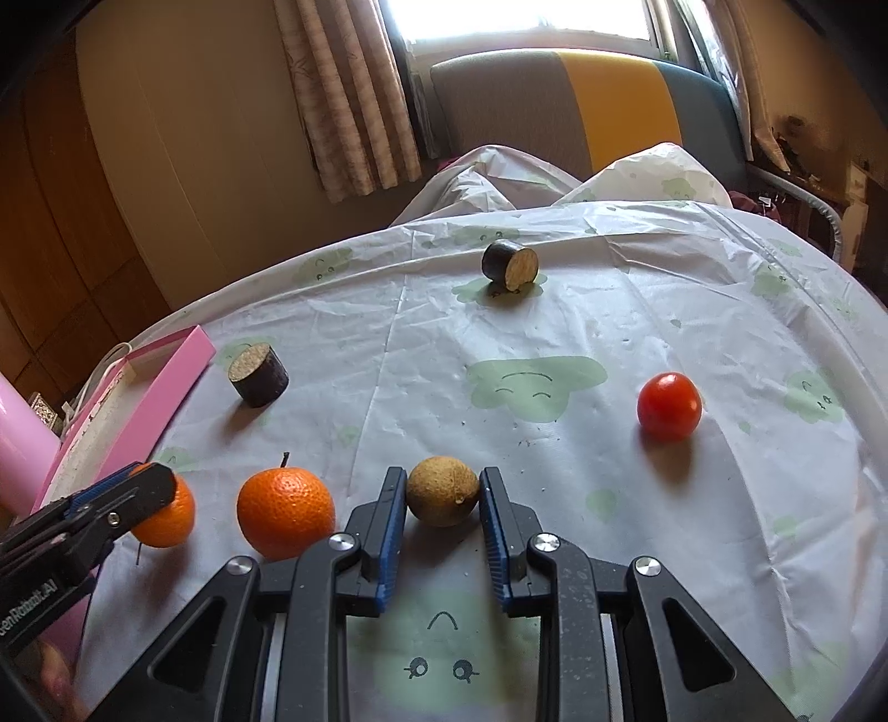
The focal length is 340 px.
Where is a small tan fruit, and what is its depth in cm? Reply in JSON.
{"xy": [442, 487], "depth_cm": 10.8}
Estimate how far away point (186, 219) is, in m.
1.01
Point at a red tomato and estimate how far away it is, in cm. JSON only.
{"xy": [670, 407], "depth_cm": 11.1}
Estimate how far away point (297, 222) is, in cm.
107.9
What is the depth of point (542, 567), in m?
0.07
